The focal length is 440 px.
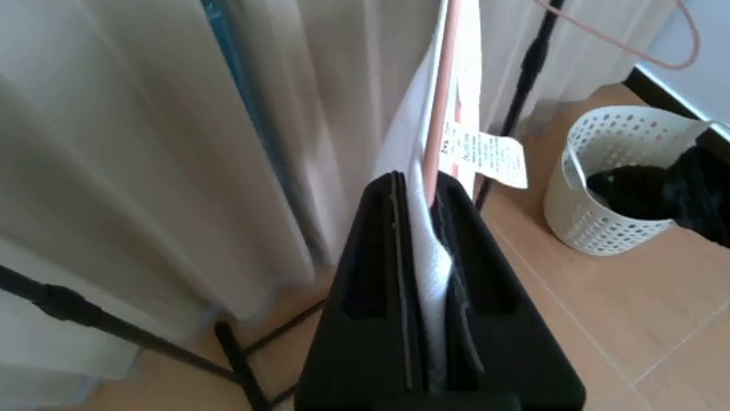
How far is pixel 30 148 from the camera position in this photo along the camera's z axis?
587 millimetres

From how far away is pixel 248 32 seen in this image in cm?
64.6

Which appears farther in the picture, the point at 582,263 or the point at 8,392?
the point at 582,263

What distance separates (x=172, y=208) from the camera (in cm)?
83.4

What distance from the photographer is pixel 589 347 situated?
4.048 feet

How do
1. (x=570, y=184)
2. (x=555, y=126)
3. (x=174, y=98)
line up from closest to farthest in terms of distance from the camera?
1. (x=174, y=98)
2. (x=570, y=184)
3. (x=555, y=126)

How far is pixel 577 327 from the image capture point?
4.159 ft

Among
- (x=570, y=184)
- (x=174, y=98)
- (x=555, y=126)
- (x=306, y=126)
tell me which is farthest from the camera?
(x=555, y=126)

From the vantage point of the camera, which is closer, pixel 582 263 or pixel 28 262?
pixel 28 262

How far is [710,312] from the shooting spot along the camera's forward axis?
1.254m

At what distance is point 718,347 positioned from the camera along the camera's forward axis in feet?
3.944

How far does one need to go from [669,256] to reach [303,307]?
1.189 m

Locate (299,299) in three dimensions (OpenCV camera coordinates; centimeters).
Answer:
(-20.6, 29.9, 137.8)

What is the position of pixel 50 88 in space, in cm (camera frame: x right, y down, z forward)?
(-38.9, -14.5, 54.4)

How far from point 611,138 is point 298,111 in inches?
42.34

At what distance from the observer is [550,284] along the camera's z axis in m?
1.342

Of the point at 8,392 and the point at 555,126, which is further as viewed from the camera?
the point at 555,126

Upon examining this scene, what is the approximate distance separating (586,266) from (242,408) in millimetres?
1138

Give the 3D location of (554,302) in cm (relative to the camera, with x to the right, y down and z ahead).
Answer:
(58.7, 30.0, 131.1)

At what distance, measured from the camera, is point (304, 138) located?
3.045ft

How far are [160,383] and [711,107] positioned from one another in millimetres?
2034

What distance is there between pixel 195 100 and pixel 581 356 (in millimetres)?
1201

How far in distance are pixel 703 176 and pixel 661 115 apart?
264 mm
